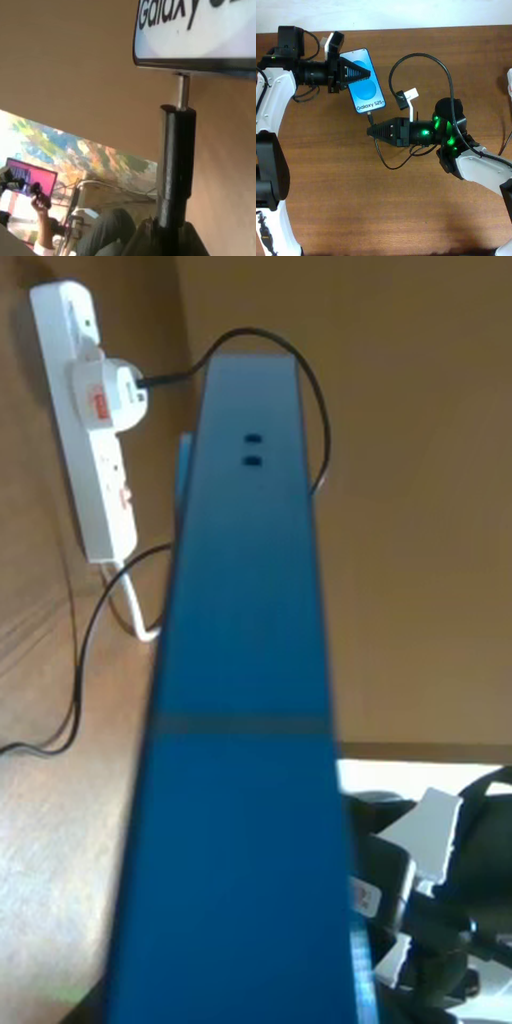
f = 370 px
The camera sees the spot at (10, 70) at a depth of 31.8 inches.
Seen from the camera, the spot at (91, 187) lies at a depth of 84.9 inches.
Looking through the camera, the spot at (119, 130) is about 33.6 inches away.
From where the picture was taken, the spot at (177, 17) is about 2.7 inches away.
